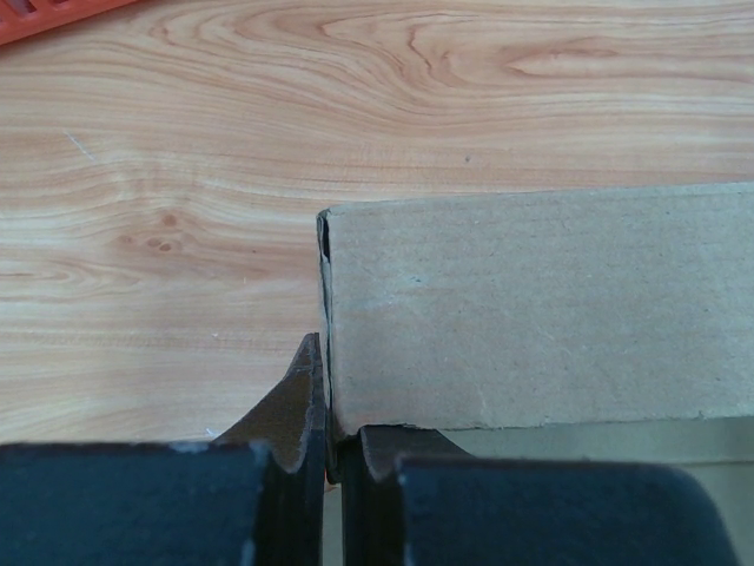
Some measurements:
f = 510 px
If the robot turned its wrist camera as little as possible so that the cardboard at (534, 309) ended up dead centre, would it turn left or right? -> right
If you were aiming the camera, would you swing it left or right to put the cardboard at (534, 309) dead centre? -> right
